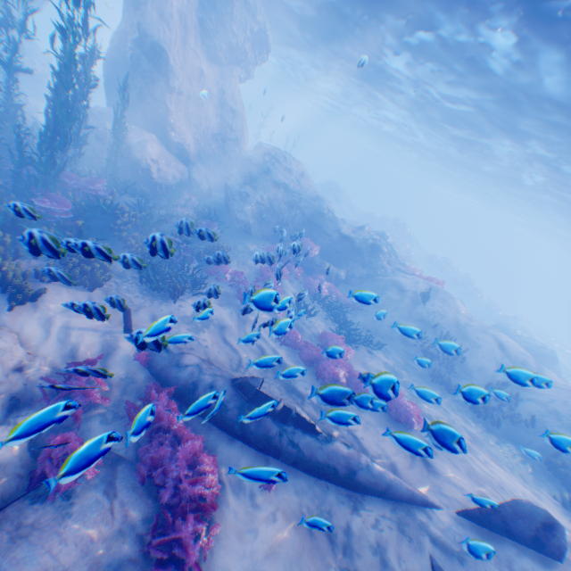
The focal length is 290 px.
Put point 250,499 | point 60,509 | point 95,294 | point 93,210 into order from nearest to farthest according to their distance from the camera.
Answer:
point 60,509 < point 250,499 < point 95,294 < point 93,210

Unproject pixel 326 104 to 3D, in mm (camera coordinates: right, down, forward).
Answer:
(5835, -25411, 40156)

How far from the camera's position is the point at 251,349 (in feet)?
33.3

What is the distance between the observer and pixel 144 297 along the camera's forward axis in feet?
32.7

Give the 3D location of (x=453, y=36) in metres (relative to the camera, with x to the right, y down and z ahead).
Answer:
(6.81, -10.09, 11.55)

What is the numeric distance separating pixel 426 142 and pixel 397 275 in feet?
65.9

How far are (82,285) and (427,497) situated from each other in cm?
1067

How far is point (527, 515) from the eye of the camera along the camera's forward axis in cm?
566

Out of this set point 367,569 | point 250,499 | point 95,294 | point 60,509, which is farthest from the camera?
point 95,294

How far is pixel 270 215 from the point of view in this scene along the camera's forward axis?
59.3 feet

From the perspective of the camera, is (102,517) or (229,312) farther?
(229,312)

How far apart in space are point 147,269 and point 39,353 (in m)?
5.05

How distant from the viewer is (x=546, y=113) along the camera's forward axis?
43.8ft

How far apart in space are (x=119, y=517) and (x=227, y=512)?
187 cm

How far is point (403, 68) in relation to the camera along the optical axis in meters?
16.7

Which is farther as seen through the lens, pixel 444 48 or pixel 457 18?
pixel 444 48

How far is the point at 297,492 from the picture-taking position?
609 cm

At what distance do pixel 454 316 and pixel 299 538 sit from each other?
14.4m

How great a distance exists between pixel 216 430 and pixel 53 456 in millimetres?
3109

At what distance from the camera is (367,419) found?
873cm

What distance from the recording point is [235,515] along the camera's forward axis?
213 inches

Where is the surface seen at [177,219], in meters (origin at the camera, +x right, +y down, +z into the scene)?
(-5.40, -3.27, 14.23)
